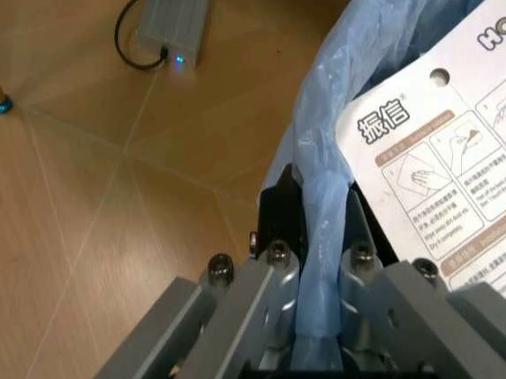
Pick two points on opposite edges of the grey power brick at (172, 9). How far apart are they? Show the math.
Real size ≈ 13.8 cm
Edge pixels: (146, 3), (206, 17)
Apparent size = √((206 - 146)² + (17 - 3)²) = 62 px
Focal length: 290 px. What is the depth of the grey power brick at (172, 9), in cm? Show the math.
Depth = focal length · real size / apparent size = 290 · 13.8 / 62 = 64.5 cm
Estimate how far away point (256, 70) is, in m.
0.750
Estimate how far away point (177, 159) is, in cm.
62.9
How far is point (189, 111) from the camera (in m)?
0.668
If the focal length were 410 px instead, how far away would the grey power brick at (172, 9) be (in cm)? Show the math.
Depth = focal length · real size / apparent size = 410 · 13.8 / 62 = 91.3 cm
